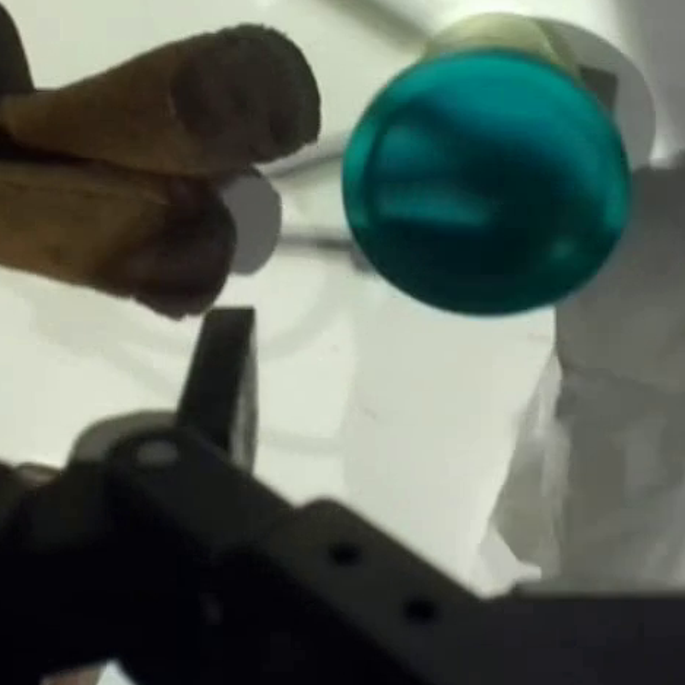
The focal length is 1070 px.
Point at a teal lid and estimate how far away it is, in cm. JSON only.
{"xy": [487, 175], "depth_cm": 19.1}
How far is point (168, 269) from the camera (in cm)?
22.6
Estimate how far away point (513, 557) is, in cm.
29.1
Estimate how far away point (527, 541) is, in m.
0.288
